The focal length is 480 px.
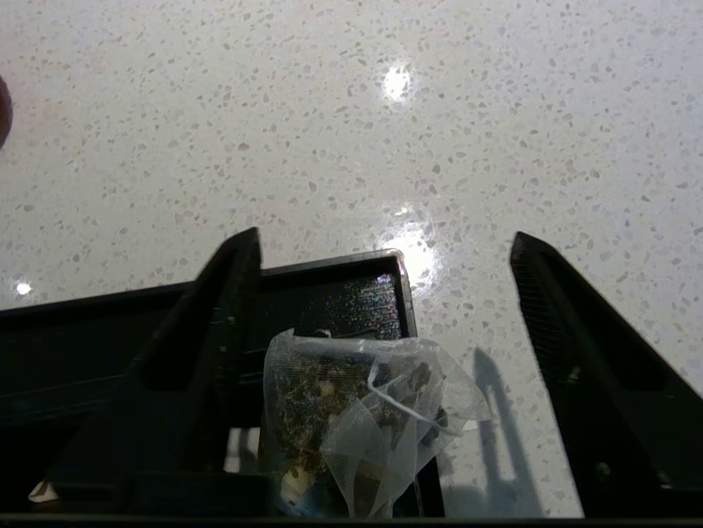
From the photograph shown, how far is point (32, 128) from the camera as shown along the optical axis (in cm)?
24.5

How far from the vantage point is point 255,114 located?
9.04 inches

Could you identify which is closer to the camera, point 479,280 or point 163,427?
point 163,427

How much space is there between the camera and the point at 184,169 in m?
0.230

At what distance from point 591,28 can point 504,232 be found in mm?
103

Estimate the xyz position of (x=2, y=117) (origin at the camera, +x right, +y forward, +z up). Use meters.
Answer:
(-0.185, 0.248, 0.077)

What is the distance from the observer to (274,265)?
0.215 m

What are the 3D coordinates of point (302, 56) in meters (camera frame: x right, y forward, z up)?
(-0.024, 0.231, 0.100)

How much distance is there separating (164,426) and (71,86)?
24.1 centimetres

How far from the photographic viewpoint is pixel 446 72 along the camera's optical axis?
0.722 ft

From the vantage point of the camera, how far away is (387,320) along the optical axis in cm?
19.8

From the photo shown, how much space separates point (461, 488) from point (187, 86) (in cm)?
22.4

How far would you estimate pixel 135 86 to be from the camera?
0.241 meters

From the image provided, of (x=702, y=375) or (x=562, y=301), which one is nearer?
(x=562, y=301)

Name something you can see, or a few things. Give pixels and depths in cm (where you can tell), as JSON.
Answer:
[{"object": "tea bag", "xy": [354, 417]}, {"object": "black organiser box", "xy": [324, 267], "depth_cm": 20.1}]

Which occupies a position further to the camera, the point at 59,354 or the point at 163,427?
the point at 59,354

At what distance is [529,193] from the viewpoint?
0.206 m

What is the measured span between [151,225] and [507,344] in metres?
0.170
